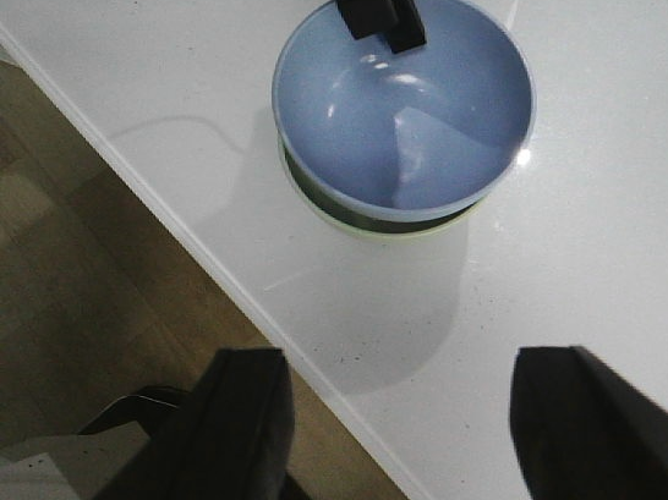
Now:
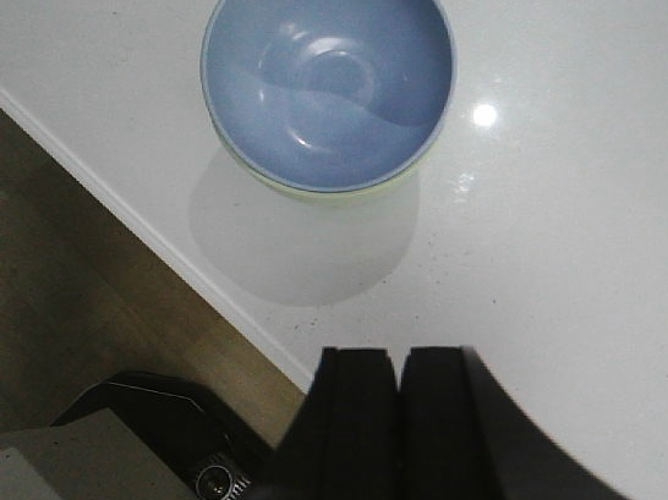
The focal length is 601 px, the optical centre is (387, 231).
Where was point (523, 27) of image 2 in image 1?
[576, 83]
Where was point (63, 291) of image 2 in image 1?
[100, 301]
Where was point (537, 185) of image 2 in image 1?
[584, 237]
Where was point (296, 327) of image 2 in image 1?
[341, 360]
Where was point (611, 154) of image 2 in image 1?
[659, 212]
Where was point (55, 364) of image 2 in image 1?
[86, 373]
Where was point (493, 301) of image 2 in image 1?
hidden
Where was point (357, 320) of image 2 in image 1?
[401, 359]
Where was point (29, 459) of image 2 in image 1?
[59, 466]
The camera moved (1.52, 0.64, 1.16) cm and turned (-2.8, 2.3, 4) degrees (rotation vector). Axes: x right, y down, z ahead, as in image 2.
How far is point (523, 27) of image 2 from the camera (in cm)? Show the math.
In image 1: (576, 83)
Lens distortion: small
With the camera's turn undone = (576, 83) rotated by (2.8, -2.3, -4) degrees = (540, 41)
Shift in x = 540 - 523 = 17 px
Pixels from centre = 540 - 387 = 153 px
Depth = (focal length × move right - pixels from centre × move ahead) / shift = (601 × 1.52 - 153 × 1.16) / 17 = (913.52 - 177.48) / 17 = 736.04 / 17 = 43.3 cm
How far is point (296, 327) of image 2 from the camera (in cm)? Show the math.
In image 1: (341, 360)
Lens distortion: small
With the camera's turn undone = (341, 360) rotated by (2.8, -2.3, -4) degrees = (325, 334)
Shift in x = 325 - 296 = 29 px
Pixels from centre = 325 - 387 = -62 px
Depth = (focal length × move right - pixels from centre × move ahead) / shift = (601 × 1.52 - (-62) × 1.16) / 29 = (913.52 - (-71.92)) / 29 = 985.44 / 29 = 34.0 cm
